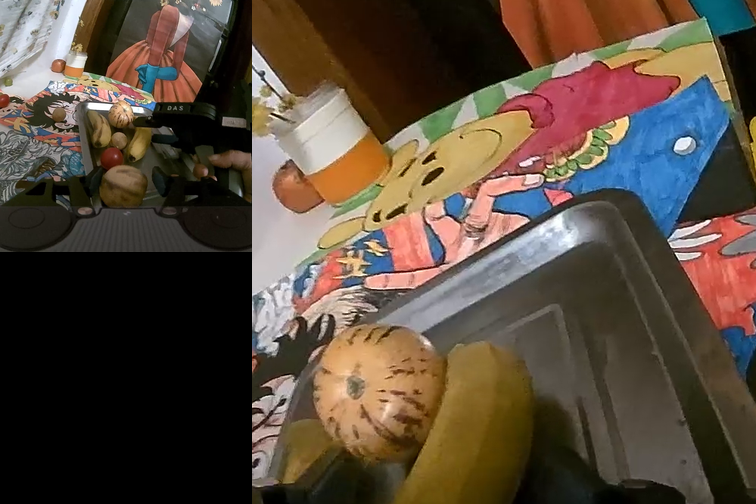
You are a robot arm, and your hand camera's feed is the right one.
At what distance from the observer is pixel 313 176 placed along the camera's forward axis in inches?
20.58

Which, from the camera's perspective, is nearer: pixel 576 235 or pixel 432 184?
pixel 576 235

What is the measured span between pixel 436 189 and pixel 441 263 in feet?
0.452

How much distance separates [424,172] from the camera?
1.591 feet

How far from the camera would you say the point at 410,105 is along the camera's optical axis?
64.7 cm

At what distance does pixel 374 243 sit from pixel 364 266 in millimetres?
16

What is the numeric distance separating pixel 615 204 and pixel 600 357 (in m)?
0.074

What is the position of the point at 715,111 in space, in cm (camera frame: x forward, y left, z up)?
(24.7, -9.9, 6.7)

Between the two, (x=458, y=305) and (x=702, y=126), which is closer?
(x=702, y=126)

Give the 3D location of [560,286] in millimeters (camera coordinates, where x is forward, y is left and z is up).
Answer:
(243, -24, -15)

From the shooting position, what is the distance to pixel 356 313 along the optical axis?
336 mm

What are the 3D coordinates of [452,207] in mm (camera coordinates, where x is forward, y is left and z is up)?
(328, 29, 26)

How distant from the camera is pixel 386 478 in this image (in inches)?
7.85

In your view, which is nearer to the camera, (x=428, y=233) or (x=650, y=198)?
(x=650, y=198)

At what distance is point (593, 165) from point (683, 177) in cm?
5.1

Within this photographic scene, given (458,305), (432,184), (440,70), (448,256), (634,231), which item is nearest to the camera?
(634,231)

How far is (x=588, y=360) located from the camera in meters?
0.201

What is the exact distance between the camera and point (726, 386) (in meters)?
0.143

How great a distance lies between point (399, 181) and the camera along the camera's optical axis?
1.669 feet

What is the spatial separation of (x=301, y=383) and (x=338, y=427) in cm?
10.7

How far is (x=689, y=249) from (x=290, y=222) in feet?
1.587

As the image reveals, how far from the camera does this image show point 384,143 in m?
0.587

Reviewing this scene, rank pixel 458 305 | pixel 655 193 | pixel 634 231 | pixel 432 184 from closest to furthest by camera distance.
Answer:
pixel 634 231
pixel 655 193
pixel 458 305
pixel 432 184
